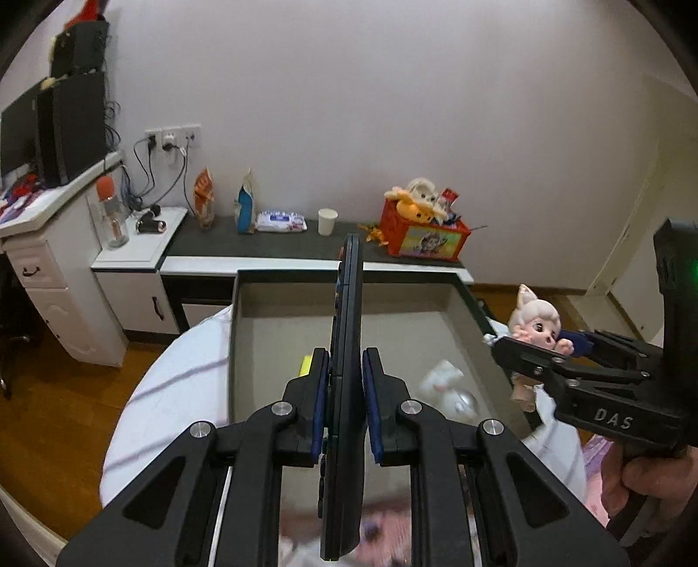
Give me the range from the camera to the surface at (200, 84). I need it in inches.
25.7
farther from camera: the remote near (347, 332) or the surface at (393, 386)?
remote near (347, 332)
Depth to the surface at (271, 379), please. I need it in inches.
9.8
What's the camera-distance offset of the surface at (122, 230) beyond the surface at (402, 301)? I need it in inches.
14.4
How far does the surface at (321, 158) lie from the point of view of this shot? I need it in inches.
37.6
